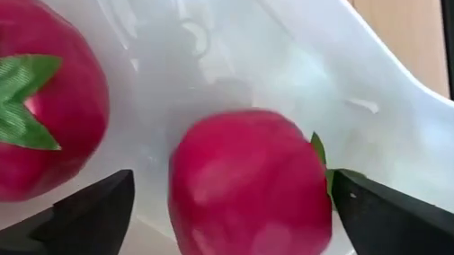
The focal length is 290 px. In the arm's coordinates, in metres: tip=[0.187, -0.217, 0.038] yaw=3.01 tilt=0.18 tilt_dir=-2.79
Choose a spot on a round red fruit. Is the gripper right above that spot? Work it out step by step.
Round red fruit: pixel (249, 196)
Where the gripper would land: (237, 185)
Offset right in the picture: about 0.003 m
Offset up in the picture: about -0.001 m
Picture right, in the arm's axes = (cos(yaw), sin(yaw)) = (cos(3.01), sin(3.01)) = (-0.991, 0.131)
Picture up, in the arm's axes = (-sin(yaw), cos(yaw)) = (-0.131, -0.991)
Move = offset right * picture right + offset up * picture up = 0.003 * (-0.991, 0.131) + (-0.001) * (-0.131, -0.991) = (-0.003, 0.001) m
Target = tip + move = (0.187, -0.217) + (-0.003, 0.001) = (0.184, -0.216) m
Distance to move = sqrt((-0.003)^2 + 0.001^2) = 0.003 m
Lined up (within 0.02 m)? 0.003 < 0.02, so yes
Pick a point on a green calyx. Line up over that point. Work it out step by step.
Green calyx: pixel (3, 88)
Where the gripper would land: (237, 185)
Offset right in the picture: about -0.066 m
Offset up in the picture: about 0.040 m
Picture right, in the arm's axes = (cos(yaw), sin(yaw)) = (cos(3.01), sin(3.01)) = (-0.991, 0.131)
Picture up, in the arm's axes = (-sin(yaw), cos(yaw)) = (-0.131, -0.991)
Move = offset right * picture right + offset up * picture up = -0.066 * (-0.991, 0.131) + 0.040 * (-0.131, -0.991) = (0.060, -0.048) m
Target = tip + move = (0.187, -0.217) + (0.060, -0.048) = (0.247, -0.265) m
Distance to move = sqrt(0.060^2 + (-0.048)^2) = 0.077 m
Lined up before the move (within 0.02 m)? 0.077 >= 0.02, so no
